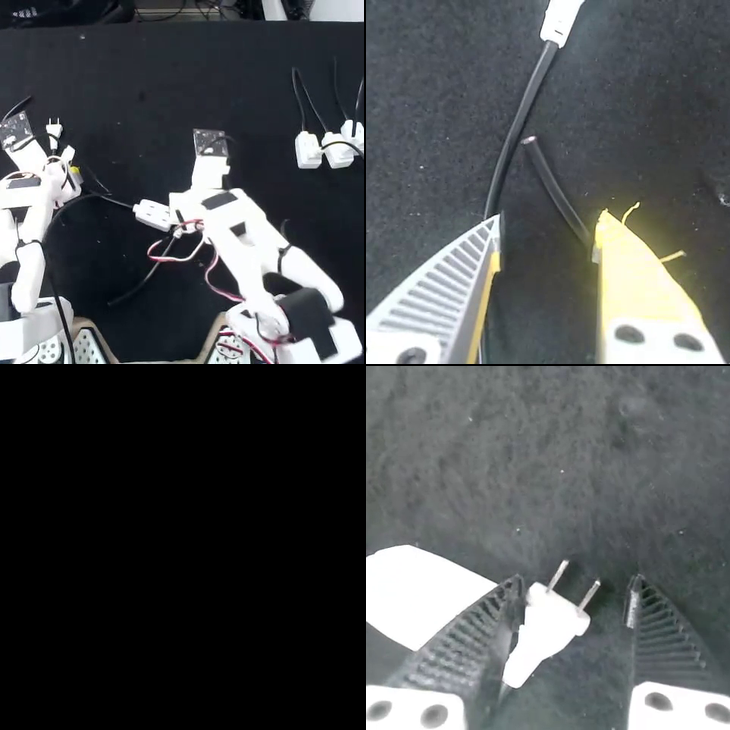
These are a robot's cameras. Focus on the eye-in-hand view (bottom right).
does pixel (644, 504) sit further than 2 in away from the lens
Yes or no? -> Yes.
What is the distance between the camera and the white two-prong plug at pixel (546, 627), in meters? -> It's about 0.128 m away.
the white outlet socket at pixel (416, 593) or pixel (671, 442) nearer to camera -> Pixel (671, 442), by the look of it.
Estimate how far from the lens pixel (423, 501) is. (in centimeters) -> About 13.1 cm.
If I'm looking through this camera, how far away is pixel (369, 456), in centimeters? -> That's 13.2 cm.
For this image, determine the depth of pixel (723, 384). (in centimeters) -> Close to 10.5 cm.
